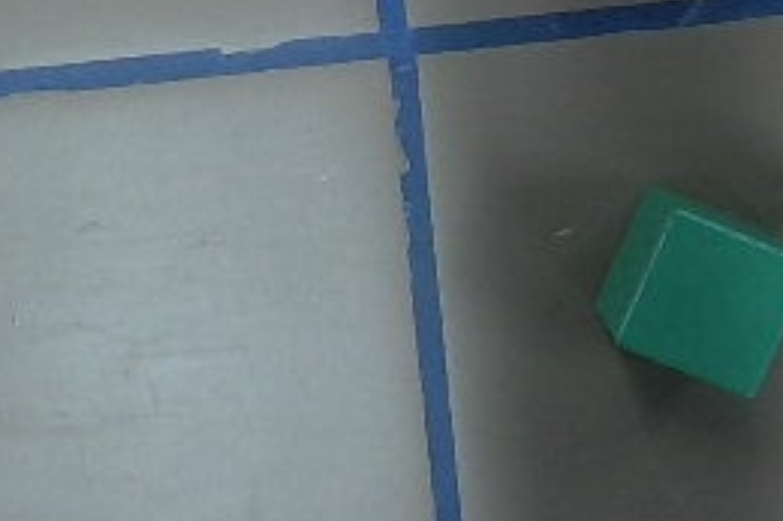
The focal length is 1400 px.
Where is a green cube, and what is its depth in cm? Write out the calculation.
Location: (700, 296)
Edge pixels: (669, 366), (734, 220)
Size in the image = sqrt((734 - 669)^2 + (366 - 220)^2) = 160 px
Actual size ≈ 5.2 cm
Distance = focal length * actual size / size in the image = 1400 * 5.2 / 160 = 45.5 cm
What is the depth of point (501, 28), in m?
0.494
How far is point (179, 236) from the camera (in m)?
0.507
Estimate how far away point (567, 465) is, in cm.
51.2
